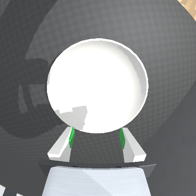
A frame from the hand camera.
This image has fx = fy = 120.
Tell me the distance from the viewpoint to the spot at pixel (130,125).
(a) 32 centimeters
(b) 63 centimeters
a
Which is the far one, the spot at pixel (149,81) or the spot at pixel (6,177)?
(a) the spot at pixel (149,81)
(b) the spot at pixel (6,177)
b
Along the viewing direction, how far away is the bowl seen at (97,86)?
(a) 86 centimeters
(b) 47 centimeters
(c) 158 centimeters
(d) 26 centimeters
d
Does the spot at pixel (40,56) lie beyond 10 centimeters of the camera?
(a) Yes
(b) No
a
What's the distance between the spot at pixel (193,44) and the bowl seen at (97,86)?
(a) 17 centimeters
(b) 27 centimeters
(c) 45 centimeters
b
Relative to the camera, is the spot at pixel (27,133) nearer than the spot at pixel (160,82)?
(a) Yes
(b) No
b
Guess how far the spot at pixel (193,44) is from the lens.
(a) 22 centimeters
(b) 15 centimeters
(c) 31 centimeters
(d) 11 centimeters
a
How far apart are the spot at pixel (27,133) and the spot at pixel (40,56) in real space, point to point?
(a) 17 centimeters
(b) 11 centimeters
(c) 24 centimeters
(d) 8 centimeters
c
